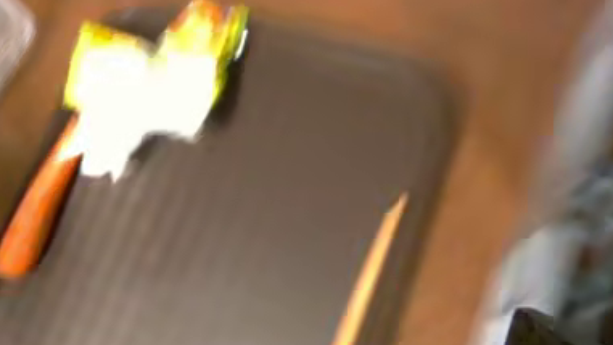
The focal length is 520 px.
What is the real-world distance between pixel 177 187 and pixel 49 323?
141 mm

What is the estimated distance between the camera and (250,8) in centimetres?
42.4

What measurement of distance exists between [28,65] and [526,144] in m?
0.418

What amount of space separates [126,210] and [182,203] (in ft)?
0.154

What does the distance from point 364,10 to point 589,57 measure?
176 millimetres

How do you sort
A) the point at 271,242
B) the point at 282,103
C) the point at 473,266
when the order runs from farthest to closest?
the point at 282,103 → the point at 271,242 → the point at 473,266

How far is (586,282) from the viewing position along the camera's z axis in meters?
0.308

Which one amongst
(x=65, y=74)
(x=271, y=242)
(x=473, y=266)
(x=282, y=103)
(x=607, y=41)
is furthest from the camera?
(x=65, y=74)

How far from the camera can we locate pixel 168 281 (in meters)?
0.365

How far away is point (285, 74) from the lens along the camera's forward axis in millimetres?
398

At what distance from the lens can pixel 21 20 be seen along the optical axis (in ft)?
1.450

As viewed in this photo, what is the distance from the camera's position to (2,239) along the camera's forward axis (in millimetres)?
403

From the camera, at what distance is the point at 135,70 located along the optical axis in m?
0.382

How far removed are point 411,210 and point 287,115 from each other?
0.112 metres

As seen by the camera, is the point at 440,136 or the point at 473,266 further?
the point at 440,136

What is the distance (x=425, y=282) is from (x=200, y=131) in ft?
0.635

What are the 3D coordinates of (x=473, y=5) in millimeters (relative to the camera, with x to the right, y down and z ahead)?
(118, -119, 388)

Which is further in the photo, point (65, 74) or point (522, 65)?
point (65, 74)

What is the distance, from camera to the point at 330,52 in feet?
1.291

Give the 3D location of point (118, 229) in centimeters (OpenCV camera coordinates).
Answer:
(-14.4, 4.4, 38.5)

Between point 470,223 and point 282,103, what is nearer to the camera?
point 470,223

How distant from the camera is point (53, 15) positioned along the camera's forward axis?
46.7 centimetres

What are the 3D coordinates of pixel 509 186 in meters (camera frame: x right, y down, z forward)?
(0.125, 0.008, 0.346)
